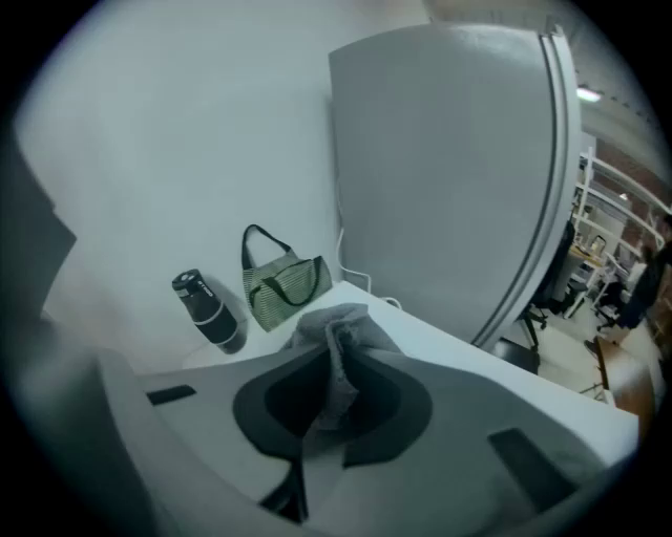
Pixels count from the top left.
Query: What distance separates the white microwave seen at [446, 178] from the camera?
Result: 0.277 meters
Query: Depth to pixel [337, 218], please.
Result: 0.573 meters
Query: Looking at this photo, what's the depth of pixel [376, 203]?
Result: 0.415 meters
Query: What distance separates pixel [255, 232] from the camera?
Result: 0.426 meters
Query: I'd like the distance from the camera to pixel [433, 217].
Result: 0.343 meters
Query: What's the as-the-crow-flies distance from the white microwave seen at [446, 178] to pixel [337, 218]?
Result: 0.379 meters
Query: Of the two, pixel [368, 166] and pixel [483, 227], which one is farther back?
Result: pixel [368, 166]
Query: How far from pixel [483, 227] is pixel [368, 166]?
Result: 0.315 meters
